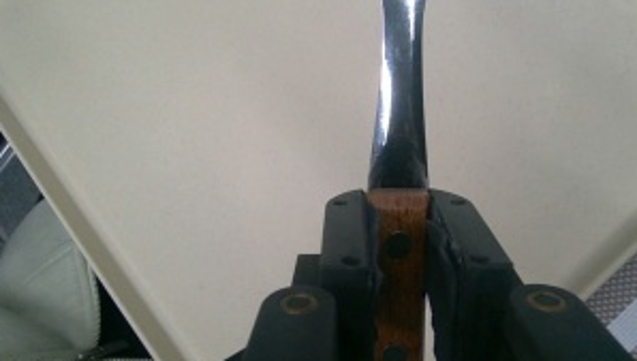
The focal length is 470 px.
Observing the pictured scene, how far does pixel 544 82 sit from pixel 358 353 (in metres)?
0.15

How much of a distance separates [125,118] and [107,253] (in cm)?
7.4

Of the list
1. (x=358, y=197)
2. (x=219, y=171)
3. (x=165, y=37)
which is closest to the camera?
(x=358, y=197)

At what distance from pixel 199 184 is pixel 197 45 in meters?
0.07

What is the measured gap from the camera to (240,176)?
0.769ft

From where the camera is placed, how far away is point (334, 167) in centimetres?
21.6

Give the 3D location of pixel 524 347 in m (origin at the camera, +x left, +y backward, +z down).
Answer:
(-0.029, -0.062, 0.023)

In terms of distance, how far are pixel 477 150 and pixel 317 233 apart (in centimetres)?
8.0

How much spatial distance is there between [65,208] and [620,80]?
277mm

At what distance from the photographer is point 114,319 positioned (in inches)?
12.78

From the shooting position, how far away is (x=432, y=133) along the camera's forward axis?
0.20 m

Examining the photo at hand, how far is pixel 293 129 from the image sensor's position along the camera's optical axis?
227mm

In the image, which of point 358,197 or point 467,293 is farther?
point 358,197

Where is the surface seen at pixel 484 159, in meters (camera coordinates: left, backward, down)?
(-0.069, -0.190, -0.009)

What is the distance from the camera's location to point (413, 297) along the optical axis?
0.09m

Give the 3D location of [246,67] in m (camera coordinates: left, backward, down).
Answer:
(0.036, -0.242, -0.057)

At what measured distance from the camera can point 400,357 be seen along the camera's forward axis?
9.3cm

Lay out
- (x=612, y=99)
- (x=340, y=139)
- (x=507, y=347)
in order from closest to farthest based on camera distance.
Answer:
1. (x=507, y=347)
2. (x=612, y=99)
3. (x=340, y=139)

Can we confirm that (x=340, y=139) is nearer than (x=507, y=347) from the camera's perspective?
No

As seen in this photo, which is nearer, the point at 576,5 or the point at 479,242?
the point at 479,242

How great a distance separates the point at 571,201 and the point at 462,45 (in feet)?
0.26

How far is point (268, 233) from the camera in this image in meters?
0.22

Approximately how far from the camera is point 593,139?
174mm
